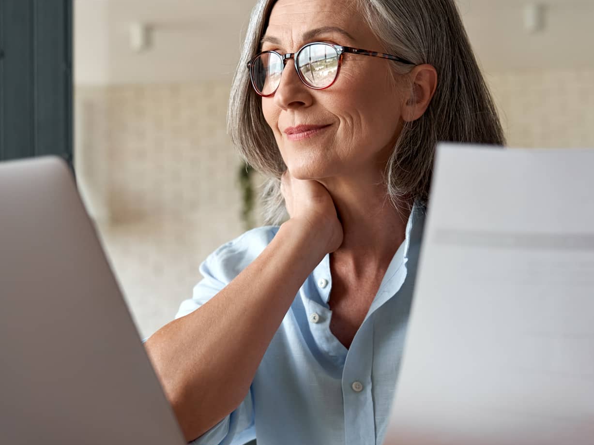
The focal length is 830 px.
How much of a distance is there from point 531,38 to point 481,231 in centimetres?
461

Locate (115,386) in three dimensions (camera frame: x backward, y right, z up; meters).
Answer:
(-0.59, -0.13, -0.12)

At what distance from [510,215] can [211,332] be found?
56cm

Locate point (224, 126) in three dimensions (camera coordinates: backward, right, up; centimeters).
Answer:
(-574, -50, 66)

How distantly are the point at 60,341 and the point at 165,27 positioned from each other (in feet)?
12.1

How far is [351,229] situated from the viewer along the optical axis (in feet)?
4.39

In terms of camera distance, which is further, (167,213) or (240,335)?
(167,213)

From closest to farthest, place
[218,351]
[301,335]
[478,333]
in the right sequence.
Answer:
1. [478,333]
2. [218,351]
3. [301,335]

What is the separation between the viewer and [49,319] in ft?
1.93

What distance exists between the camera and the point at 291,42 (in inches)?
50.3

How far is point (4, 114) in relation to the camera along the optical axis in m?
2.00

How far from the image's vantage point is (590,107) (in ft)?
17.9

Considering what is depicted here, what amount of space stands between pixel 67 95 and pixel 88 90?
3.78m

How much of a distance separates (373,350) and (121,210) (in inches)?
187

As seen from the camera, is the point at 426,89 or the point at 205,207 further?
the point at 205,207

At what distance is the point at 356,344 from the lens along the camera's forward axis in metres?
1.18

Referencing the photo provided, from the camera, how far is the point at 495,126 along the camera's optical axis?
4.74ft

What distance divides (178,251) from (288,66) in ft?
15.1

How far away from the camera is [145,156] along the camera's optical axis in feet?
18.7

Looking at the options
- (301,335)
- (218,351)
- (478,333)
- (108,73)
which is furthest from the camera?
(108,73)

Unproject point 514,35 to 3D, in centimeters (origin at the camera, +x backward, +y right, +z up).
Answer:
(-473, 123, 106)

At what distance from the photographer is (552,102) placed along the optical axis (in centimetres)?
552
